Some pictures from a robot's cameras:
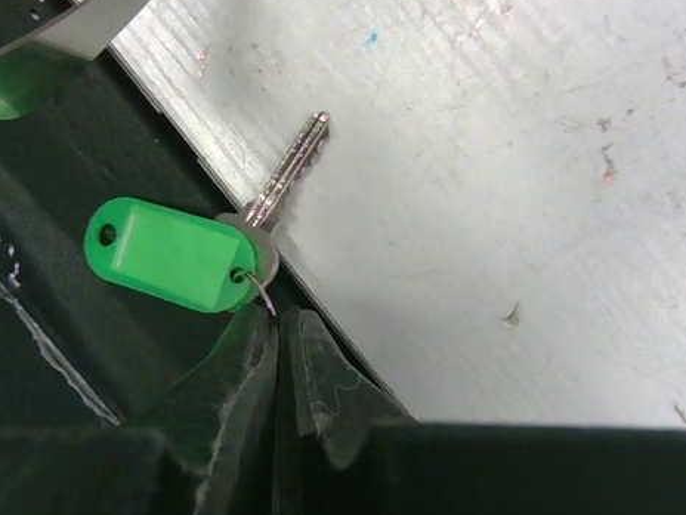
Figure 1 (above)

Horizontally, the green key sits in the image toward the left.
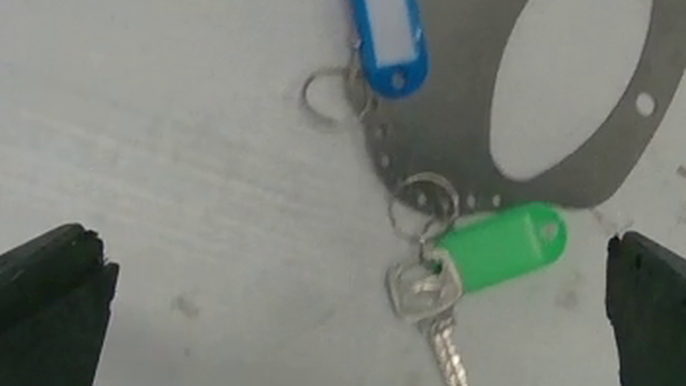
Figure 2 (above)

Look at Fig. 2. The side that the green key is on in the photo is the right.
